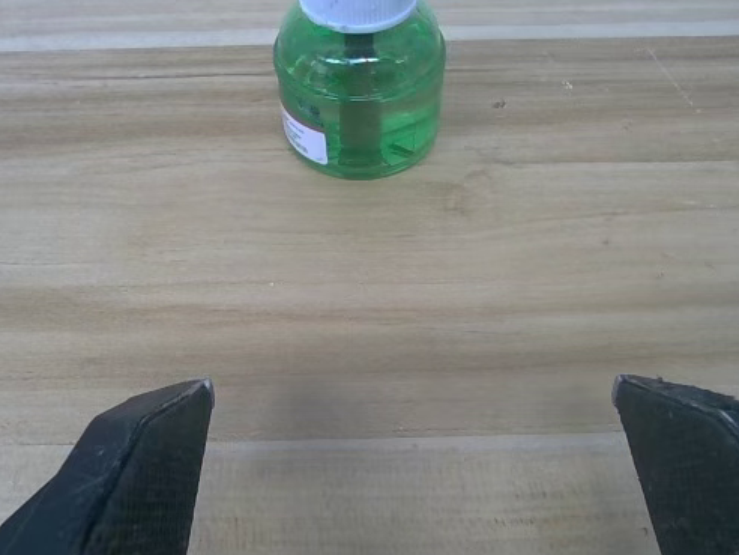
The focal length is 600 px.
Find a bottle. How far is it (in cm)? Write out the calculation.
Pixel: (361, 80)
Endpoints: (278, 84), (442, 84)
Size in the image = 442 - 278 = 164 px
Physical size ≈ 4.0 cm
Distance from the camera = focal length · physical size / size in the image = 600 · 4.0 / 164 = 14.6 cm
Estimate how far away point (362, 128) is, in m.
0.146
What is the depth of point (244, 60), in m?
0.185
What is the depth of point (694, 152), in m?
0.160
